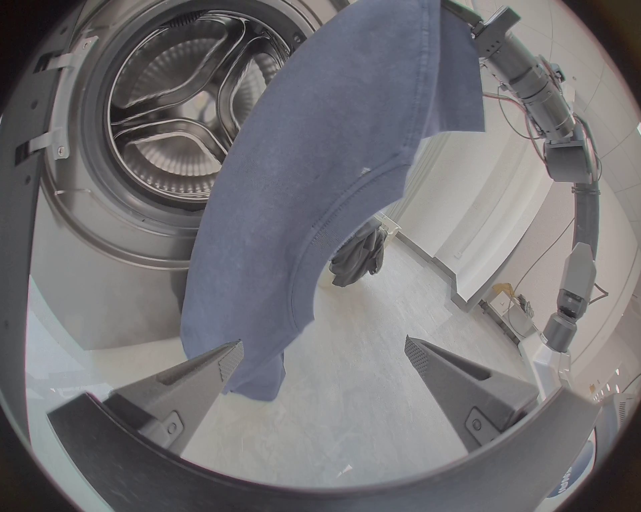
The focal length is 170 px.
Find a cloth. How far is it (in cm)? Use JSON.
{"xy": [359, 256], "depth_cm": 57.4}
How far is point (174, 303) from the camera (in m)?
0.252
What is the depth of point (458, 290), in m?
1.448
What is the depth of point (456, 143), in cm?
153.9
